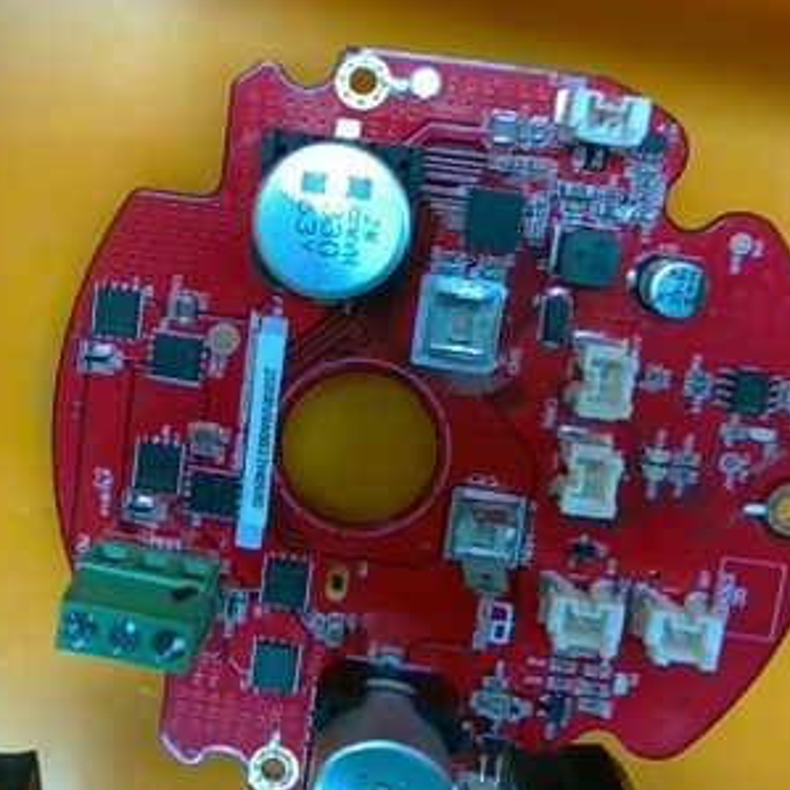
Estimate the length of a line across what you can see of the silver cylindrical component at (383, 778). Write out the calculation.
Physical size: about 1.5 cm
Endpoints: (313, 778), (450, 778)
Size in pixels = 450 - 313 = 137 px
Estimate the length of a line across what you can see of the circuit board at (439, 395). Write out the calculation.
Physical size: about 8.5 cm
Endpoints: (403, 56), (480, 767)
Size in pixels = sqrt((480 - 403)^2 + (767 - 56)^2) = 715 px
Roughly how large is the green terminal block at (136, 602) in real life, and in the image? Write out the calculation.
Physical size: about 1.6 cm
Endpoints: (70, 588), (210, 618)
Size in pixels = sqrt((210 - 70)^2 + (618 - 588)^2) = 143 px
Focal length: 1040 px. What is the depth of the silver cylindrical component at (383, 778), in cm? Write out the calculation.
Depth = focal length * physical size / size in pixels = 1040 * 1.5 / 137 = 11.4 cm
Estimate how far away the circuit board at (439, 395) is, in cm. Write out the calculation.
Depth = focal length * physical size / size in pixels = 1040 * 8.5 / 715 = 12.4 cm
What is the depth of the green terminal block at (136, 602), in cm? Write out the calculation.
Depth = focal length * physical size / size in pixels = 1040 * 1.6 / 143 = 11.6 cm
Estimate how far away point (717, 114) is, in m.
0.126
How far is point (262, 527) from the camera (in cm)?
12.5
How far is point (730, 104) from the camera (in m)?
0.126
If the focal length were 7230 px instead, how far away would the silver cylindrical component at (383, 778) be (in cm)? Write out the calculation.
Depth = focal length * physical size / size in pixels = 7230 * 1.5 / 137 = 79.2 cm
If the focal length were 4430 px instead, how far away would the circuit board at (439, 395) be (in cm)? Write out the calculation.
Depth = focal length * physical size / size in pixels = 4430 * 8.5 / 715 = 52.7 cm
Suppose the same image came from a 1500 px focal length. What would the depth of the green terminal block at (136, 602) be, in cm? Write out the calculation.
Depth = focal length * physical size / size in pixels = 1500 * 1.6 / 143 = 16.8 cm
